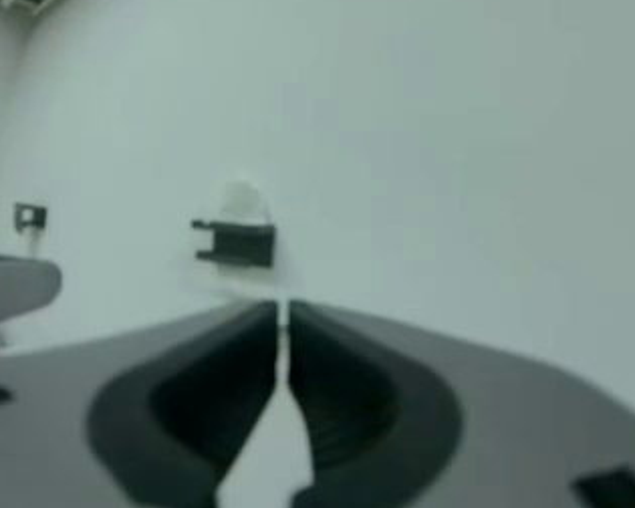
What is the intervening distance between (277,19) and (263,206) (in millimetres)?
521

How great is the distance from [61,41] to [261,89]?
1610 millimetres

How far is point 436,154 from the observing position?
0.559 metres

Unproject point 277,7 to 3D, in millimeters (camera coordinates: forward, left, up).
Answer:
(639, 100, 670)

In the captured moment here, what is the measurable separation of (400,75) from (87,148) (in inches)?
45.24

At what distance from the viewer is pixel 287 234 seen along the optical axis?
0.674m

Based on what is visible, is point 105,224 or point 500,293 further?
point 105,224

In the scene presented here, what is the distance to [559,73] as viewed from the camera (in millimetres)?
460

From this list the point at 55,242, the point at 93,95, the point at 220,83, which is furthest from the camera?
the point at 55,242

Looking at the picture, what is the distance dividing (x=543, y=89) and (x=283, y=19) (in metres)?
0.657

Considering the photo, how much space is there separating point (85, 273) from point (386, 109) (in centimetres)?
111.1

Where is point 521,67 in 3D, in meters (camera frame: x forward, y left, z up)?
(0.483, -0.433, 0.343)

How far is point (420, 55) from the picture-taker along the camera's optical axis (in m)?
0.544

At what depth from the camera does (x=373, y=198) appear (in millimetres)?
607

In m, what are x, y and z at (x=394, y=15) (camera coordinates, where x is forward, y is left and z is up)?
(0.549, -0.198, 0.534)

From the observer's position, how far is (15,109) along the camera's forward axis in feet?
4.238

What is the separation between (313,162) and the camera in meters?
0.642

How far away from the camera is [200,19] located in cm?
72.8

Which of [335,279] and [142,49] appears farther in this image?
[142,49]

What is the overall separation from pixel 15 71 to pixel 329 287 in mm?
2795

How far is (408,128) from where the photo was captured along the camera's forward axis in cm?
57.1

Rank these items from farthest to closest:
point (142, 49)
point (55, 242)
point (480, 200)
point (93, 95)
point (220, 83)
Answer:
point (55, 242)
point (93, 95)
point (142, 49)
point (220, 83)
point (480, 200)

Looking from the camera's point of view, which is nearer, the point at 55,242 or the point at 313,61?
the point at 313,61
